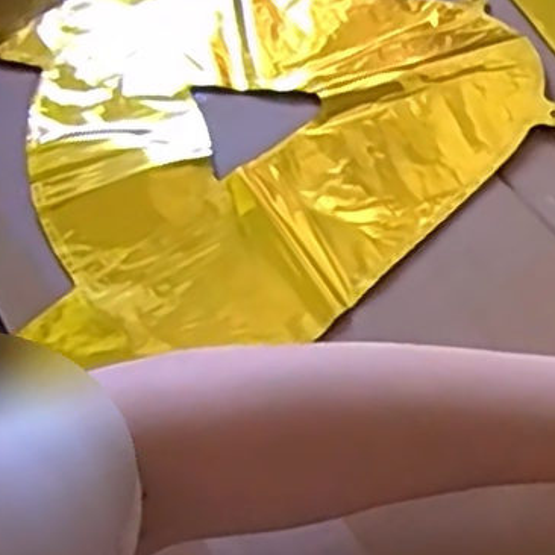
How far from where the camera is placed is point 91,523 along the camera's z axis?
1.266 ft

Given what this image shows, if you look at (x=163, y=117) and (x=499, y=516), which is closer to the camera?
(x=499, y=516)

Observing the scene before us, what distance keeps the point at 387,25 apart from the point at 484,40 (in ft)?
0.197

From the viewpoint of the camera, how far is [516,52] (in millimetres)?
548

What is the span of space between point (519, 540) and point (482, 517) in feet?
0.058

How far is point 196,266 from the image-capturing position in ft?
1.653

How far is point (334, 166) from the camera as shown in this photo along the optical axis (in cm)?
52.5

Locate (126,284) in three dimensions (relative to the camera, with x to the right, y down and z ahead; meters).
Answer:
(-0.074, 0.002, 0.505)

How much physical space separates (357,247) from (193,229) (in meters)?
0.087

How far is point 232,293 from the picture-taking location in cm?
48.6

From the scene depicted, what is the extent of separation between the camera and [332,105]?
21.59 inches

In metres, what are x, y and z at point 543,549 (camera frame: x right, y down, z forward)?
(0.112, 0.114, 0.404)

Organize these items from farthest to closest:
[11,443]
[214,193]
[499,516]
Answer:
[214,193] > [499,516] > [11,443]

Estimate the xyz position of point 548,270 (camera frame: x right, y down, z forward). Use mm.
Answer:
(134, -3, 469)

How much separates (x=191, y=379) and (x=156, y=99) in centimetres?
26.6

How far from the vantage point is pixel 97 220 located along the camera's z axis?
527mm

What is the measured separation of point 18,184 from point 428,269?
23.3 cm

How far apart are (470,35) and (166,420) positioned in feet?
1.087

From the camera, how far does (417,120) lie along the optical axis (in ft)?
1.754

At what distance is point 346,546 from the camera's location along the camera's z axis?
1.365ft

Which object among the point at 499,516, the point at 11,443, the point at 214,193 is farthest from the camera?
the point at 214,193

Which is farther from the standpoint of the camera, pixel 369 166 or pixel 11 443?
pixel 369 166
